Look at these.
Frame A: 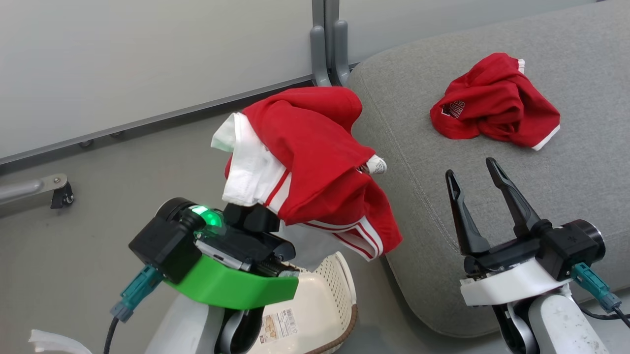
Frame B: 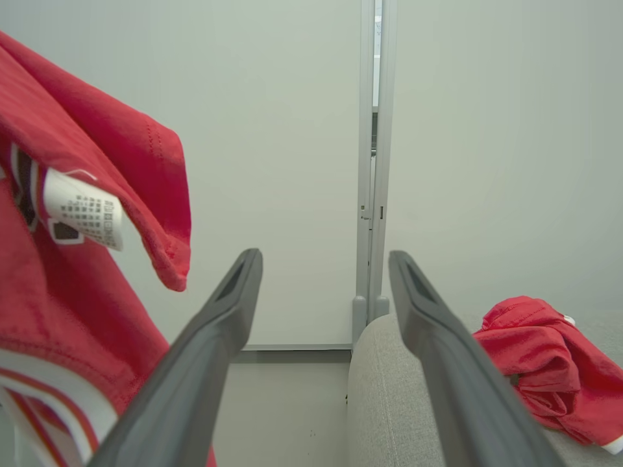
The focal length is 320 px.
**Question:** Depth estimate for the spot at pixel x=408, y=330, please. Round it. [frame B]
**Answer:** roughly 9 cm

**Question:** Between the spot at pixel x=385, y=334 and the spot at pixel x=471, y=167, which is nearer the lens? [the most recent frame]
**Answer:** the spot at pixel x=385, y=334

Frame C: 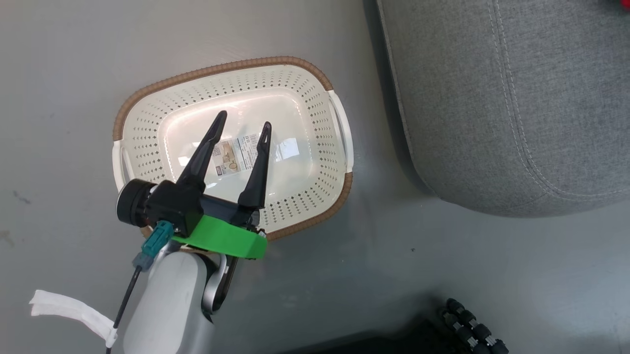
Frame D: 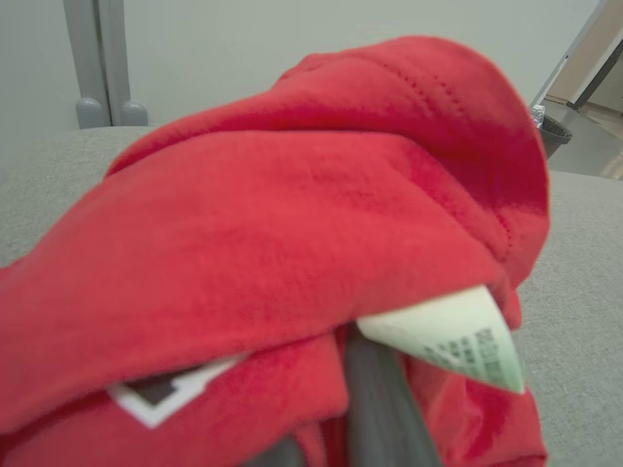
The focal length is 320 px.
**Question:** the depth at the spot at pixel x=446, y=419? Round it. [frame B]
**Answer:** roughly 7 cm

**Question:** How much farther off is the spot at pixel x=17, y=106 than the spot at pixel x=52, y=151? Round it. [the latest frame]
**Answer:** roughly 24 cm

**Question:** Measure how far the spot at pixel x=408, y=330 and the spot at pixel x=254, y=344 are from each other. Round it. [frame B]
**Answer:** roughly 93 cm

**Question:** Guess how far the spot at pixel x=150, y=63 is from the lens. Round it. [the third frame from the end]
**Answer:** roughly 77 cm

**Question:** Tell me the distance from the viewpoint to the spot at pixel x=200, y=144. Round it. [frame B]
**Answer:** roughly 82 cm

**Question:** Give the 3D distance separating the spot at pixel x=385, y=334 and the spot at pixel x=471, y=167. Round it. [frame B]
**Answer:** roughly 52 cm

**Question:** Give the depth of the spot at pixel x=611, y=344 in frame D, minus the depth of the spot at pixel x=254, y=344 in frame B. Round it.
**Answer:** -73 cm

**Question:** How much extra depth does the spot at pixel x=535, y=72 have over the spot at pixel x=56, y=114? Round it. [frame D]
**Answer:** roughly 26 cm

